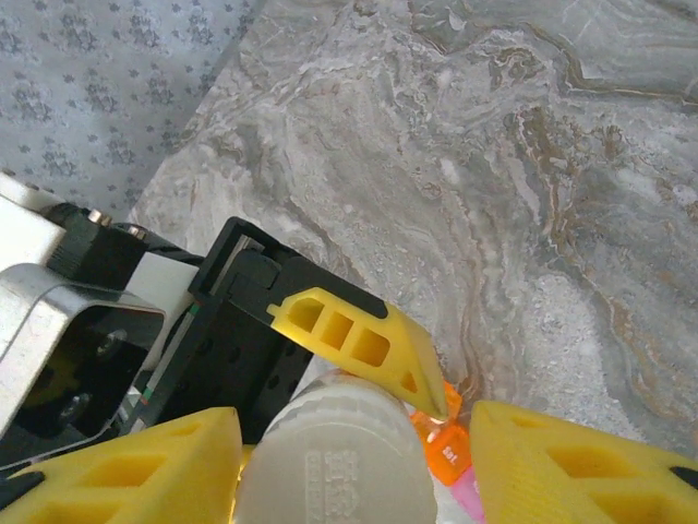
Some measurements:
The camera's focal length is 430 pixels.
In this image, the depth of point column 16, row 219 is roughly 11 cm.
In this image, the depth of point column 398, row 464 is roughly 8 cm.
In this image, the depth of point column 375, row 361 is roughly 14 cm.
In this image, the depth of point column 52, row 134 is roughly 60 cm.
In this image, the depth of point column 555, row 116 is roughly 38 cm.
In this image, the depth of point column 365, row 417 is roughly 9 cm.
